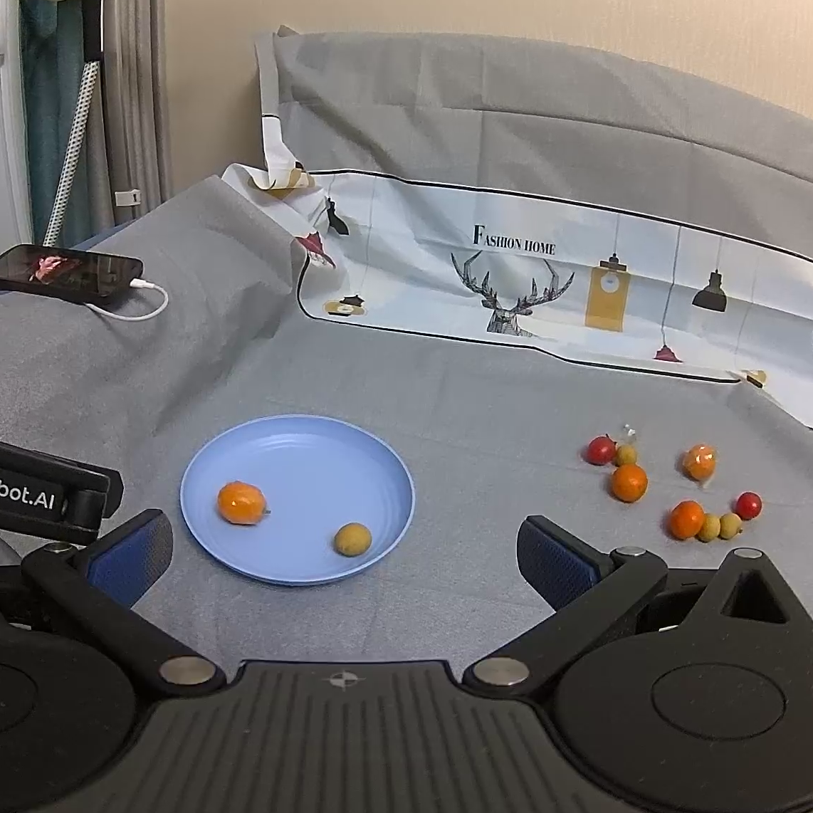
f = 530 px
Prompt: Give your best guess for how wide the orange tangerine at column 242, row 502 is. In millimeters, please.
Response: roughly 41 millimeters

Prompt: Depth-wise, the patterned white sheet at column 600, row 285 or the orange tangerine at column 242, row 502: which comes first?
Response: the orange tangerine

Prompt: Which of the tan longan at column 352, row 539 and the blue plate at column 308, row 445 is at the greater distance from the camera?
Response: the blue plate

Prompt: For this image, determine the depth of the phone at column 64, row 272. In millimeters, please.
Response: roughly 445 millimeters

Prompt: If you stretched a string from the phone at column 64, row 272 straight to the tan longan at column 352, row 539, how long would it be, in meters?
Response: roughly 0.357 meters

